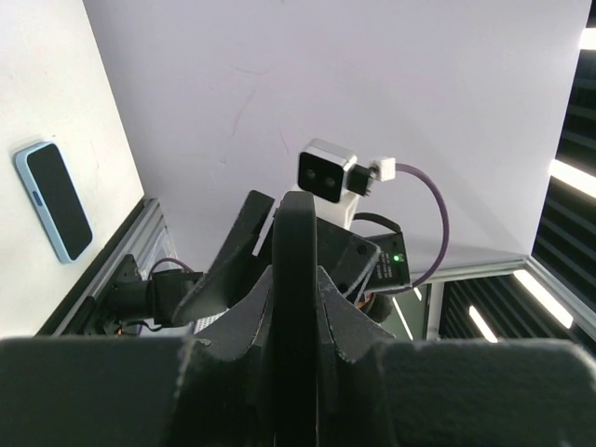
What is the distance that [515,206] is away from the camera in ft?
2.920

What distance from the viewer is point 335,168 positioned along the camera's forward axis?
28.4 cm

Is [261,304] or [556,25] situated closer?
[261,304]

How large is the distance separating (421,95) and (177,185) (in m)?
0.557

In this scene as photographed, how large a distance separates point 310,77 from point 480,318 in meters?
3.704

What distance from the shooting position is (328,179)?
295 millimetres

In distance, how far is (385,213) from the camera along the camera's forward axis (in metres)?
0.877

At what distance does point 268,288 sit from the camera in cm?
11.3

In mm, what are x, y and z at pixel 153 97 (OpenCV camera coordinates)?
(-292, -262, 720)

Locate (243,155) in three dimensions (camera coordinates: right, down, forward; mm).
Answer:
(-123, -159, 791)

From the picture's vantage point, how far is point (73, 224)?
48.5 cm

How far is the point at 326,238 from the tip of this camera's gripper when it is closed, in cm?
14.1

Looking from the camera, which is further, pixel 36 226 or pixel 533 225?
pixel 533 225

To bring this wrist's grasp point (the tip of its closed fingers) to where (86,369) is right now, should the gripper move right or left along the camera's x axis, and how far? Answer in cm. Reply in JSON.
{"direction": "left", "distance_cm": 1.8}

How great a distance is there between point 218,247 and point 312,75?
1.493 ft

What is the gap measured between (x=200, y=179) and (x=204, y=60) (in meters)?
0.244

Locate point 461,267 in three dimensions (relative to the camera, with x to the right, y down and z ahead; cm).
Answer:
(42.9, 10.2, 96.9)

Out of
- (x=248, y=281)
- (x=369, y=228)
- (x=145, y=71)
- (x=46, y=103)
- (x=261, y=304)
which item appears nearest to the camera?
(x=261, y=304)

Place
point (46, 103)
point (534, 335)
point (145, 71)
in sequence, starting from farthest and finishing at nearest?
point (534, 335) > point (145, 71) > point (46, 103)

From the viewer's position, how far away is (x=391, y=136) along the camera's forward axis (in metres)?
0.785

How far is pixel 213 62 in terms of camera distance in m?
0.698

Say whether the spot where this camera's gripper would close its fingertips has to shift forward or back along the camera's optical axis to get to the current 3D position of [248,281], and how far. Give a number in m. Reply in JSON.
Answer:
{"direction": "forward", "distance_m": 0.150}

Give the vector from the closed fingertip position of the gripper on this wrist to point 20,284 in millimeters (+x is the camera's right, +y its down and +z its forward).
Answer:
(-307, 44, 249)

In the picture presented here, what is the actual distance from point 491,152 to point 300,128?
0.433m

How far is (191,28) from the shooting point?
2.195ft

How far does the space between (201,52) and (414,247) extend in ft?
2.167

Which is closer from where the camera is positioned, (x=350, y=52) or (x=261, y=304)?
(x=261, y=304)
